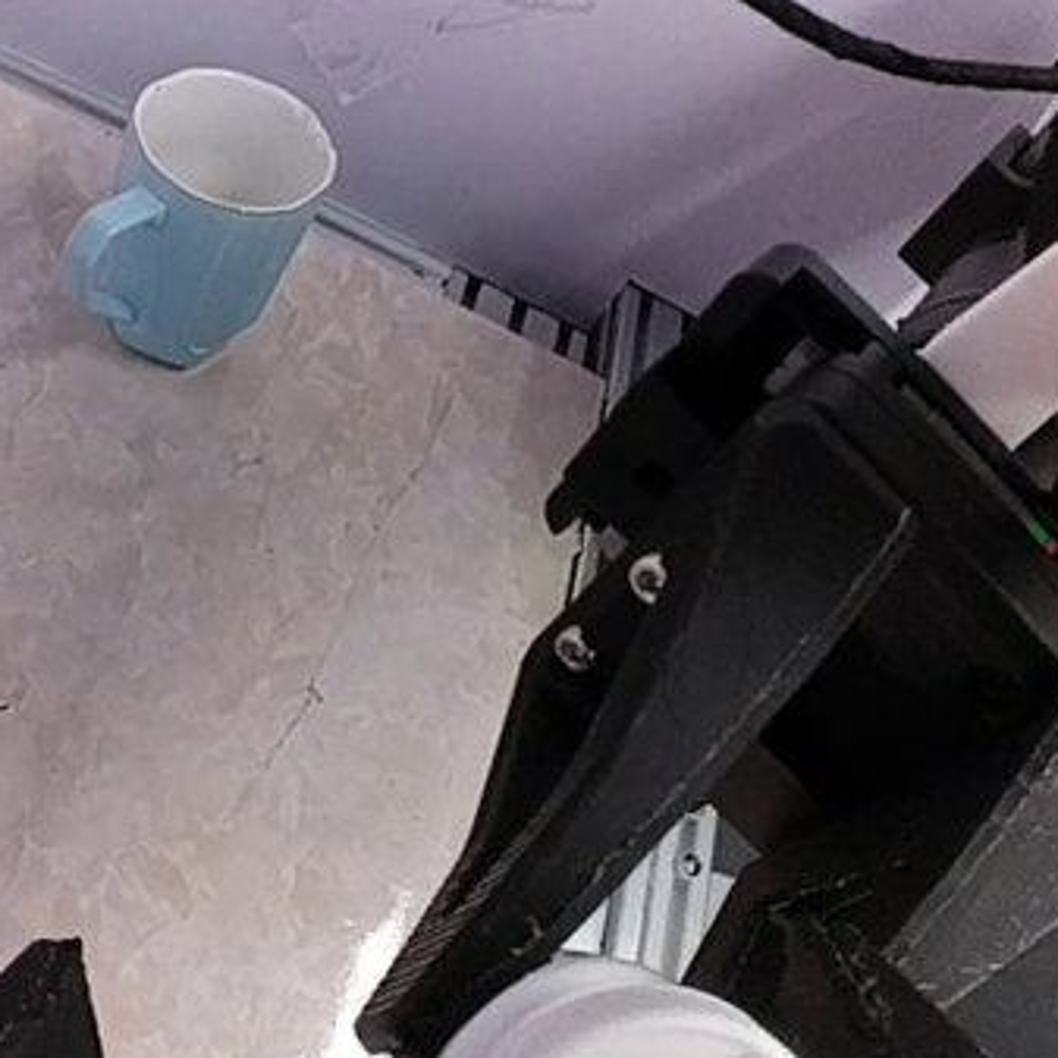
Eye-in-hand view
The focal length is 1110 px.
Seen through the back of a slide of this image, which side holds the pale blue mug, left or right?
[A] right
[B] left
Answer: A
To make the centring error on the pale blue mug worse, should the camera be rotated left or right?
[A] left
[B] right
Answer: B
